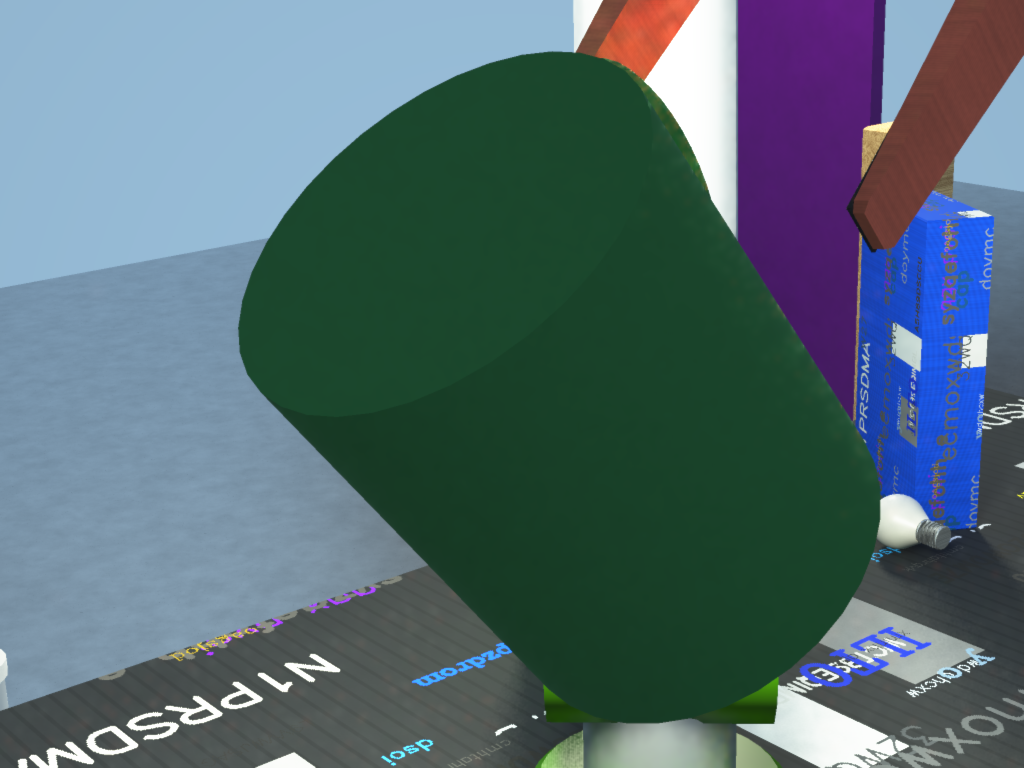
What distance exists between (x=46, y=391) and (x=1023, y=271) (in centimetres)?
286.2

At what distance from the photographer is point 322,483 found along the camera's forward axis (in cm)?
361.1

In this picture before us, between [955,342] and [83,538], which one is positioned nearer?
[955,342]

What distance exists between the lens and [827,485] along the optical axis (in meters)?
0.275

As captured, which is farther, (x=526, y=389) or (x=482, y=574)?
(x=482, y=574)

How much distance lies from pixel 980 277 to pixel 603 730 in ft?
1.375

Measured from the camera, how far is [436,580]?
0.943m

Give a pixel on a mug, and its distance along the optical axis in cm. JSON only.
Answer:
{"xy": [568, 387], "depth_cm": 23.4}

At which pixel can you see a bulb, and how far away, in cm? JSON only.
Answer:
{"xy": [909, 525], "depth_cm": 94.8}

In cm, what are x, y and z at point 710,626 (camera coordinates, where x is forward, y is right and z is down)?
(26.9, 3.1, 3.8)

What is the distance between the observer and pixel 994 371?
4.221 metres

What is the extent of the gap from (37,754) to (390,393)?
59.6cm

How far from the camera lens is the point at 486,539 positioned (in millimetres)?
254

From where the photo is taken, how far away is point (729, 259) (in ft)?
0.841

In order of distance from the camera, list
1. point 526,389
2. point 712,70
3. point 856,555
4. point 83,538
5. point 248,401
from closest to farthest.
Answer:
1. point 526,389
2. point 856,555
3. point 712,70
4. point 83,538
5. point 248,401

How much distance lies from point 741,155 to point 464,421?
309.1 centimetres

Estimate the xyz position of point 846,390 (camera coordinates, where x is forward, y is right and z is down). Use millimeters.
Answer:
(3181, 620, 12)

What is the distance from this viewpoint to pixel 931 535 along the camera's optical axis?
3.082 feet

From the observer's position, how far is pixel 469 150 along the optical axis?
26.4 cm
